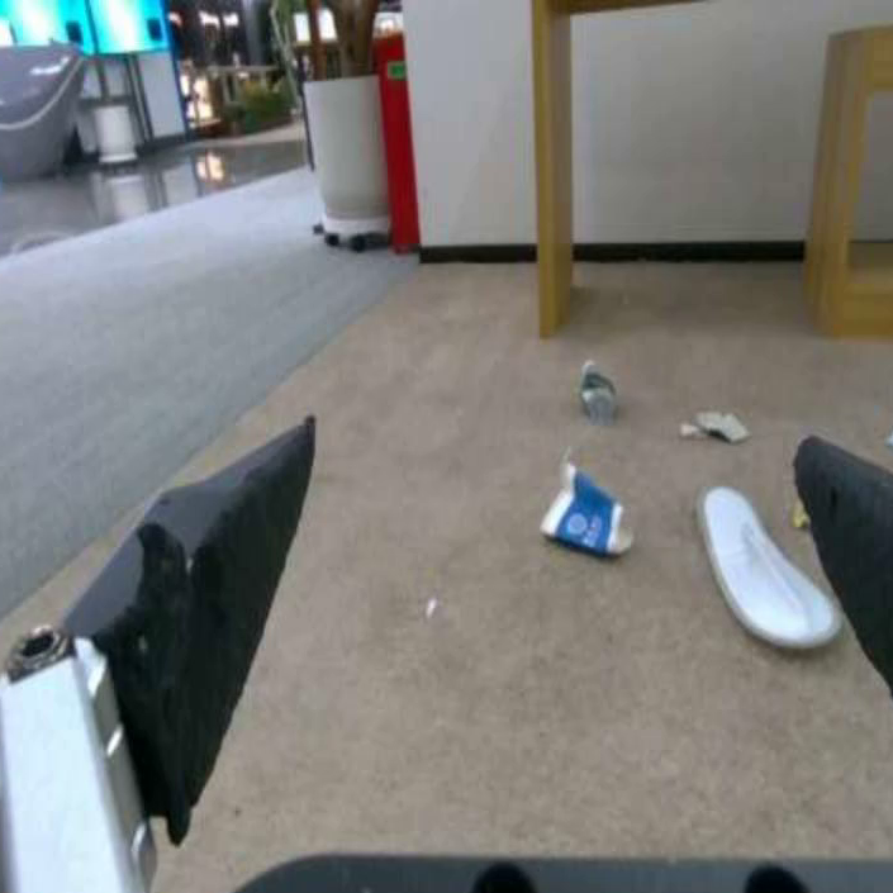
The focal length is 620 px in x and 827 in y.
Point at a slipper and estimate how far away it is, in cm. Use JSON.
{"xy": [773, 597], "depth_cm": 71.2}
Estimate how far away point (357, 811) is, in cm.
57.8
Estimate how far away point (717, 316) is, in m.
1.56
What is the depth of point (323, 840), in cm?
55.7
